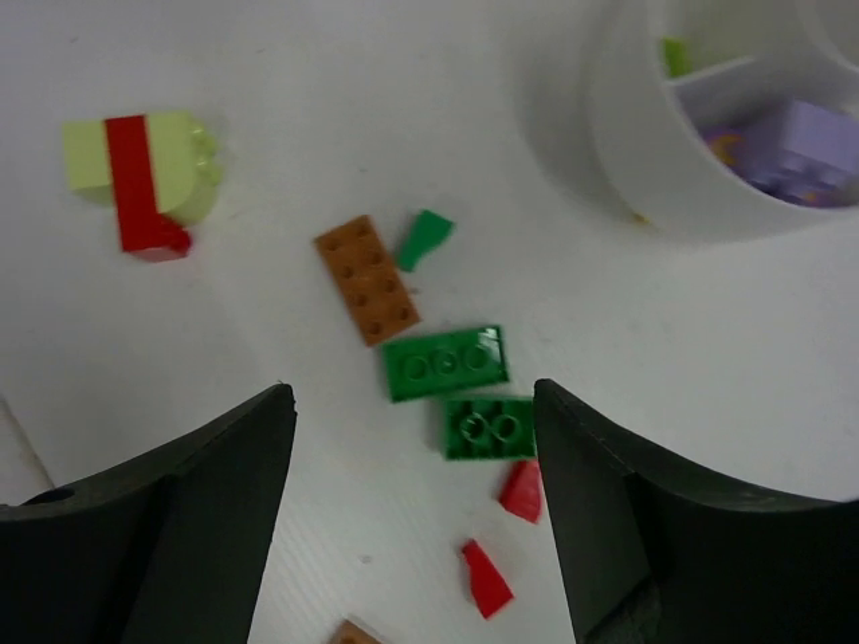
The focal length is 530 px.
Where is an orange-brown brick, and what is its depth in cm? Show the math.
Location: (367, 279)
Opposite edges: (340, 225), (396, 334)
Size in pixels = √((396 - 340)² + (334 - 225)²) = 123 px
Physical size ≈ 6.4 cm
Distance from the camera = focal length · physical size / size in pixels = 530 · 6.4 / 123 = 27.6 cm
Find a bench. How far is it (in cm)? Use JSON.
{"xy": [269, 67], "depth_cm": 28.4}
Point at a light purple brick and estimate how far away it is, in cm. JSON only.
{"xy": [805, 148], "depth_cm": 19.0}
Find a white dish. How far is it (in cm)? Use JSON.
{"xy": [631, 175], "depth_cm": 25.2}
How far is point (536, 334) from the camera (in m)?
0.293
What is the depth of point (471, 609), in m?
0.283
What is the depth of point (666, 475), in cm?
8.0
